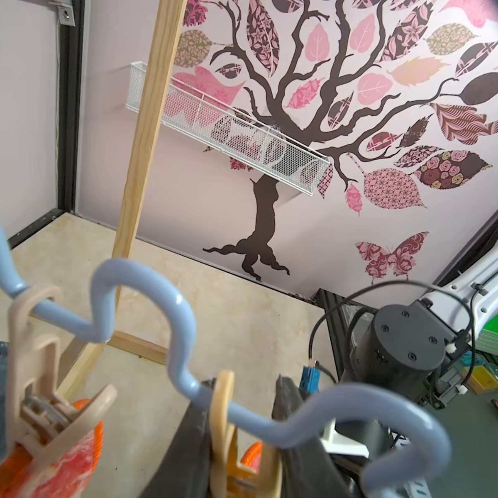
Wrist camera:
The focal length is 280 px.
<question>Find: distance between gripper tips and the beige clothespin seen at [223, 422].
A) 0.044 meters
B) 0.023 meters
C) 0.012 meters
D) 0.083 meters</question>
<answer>B</answer>
